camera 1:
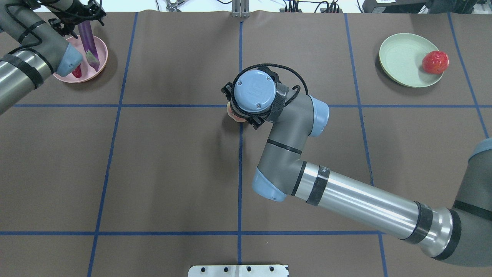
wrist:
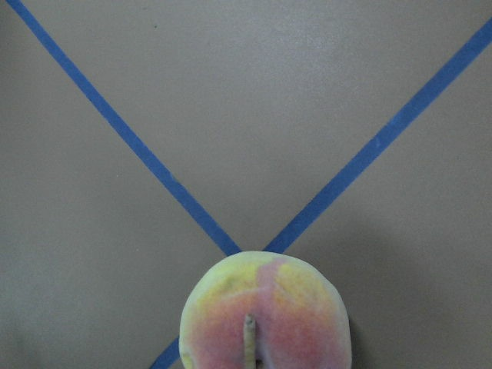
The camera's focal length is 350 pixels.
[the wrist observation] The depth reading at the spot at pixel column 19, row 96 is 0.310m.
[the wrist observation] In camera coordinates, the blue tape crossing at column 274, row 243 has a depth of 0.220m.
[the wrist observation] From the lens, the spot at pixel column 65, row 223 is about 0.275m away.
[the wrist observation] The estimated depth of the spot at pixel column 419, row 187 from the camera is 0.198m.
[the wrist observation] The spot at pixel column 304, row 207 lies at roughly 0.217m from the camera.
